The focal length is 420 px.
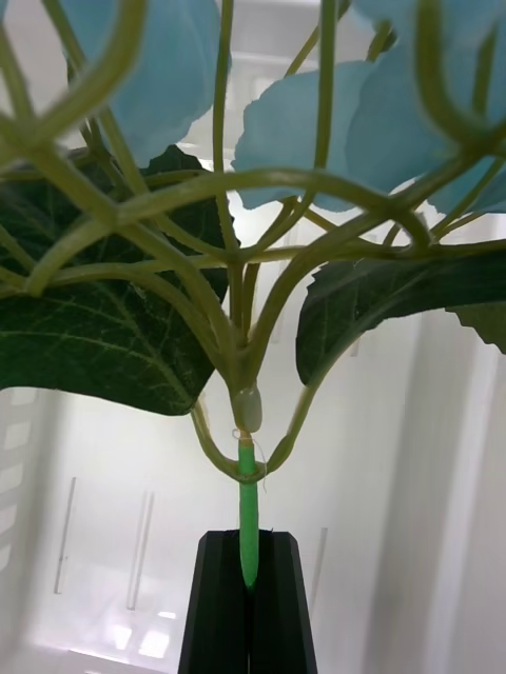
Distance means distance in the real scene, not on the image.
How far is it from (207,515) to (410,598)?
13.4 cm

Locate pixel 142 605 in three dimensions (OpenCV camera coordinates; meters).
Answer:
(-0.068, 0.169, 0.257)

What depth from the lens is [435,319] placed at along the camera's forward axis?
24.7 centimetres

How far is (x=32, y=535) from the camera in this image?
0.851 ft

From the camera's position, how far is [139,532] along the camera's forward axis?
0.258m

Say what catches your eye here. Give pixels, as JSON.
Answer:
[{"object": "blue flower", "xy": [307, 125]}]

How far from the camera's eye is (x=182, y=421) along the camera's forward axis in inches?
10.14

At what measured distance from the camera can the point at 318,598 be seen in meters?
0.250

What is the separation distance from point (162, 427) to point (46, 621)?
14.7cm

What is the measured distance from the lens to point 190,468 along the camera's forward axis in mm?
256

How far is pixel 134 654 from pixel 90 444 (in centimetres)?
13.5

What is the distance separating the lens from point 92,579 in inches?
10.23

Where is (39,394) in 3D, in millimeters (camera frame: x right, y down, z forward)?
(-130, 35, 254)

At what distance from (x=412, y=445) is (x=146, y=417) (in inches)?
6.45

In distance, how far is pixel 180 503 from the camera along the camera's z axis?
10.09 inches
